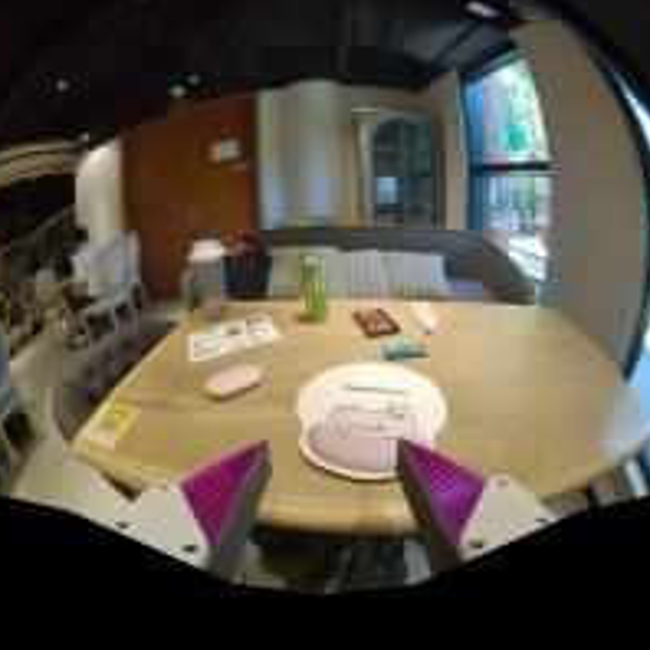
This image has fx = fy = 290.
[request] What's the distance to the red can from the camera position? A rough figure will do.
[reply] I can't spot any red can.
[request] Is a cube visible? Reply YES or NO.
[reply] NO
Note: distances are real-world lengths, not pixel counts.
[request] how far the spot at pixel (408, 283) from the spot at pixel (523, 185)
A rough figure will do.
[reply] 123 centimeters
[request] Locate a dark box and estimate the distance from the camera (cm).
[reply] (375, 320), 67 centimeters
[request] At which pixel can you see the round white mouse mat, and how far away, in cm?
[reply] (372, 418), 39 centimeters
[request] How far would I have to move to get from the spot at pixel (270, 100) to the spot at pixel (251, 323) in a straight line? A rough figure will do.
[reply] 312 centimeters
[request] Find a green bottle. Give the pixel, then the depth in cm.
[reply] (316, 290), 67 centimeters
[request] Find the wooden table and give the pixel.
[reply] (500, 395)
